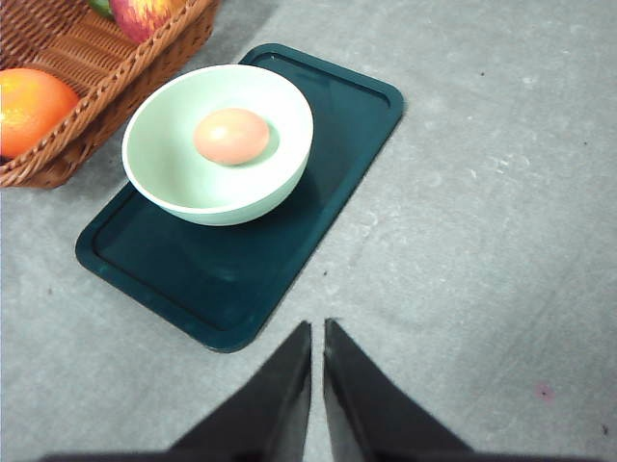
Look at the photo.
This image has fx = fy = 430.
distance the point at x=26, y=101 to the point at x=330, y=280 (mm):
265
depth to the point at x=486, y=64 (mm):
404
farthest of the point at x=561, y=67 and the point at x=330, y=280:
point at x=561, y=67
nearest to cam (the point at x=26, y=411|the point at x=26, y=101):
point at x=26, y=411
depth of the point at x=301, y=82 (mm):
405
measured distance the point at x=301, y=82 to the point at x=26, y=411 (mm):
333
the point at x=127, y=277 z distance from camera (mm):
319
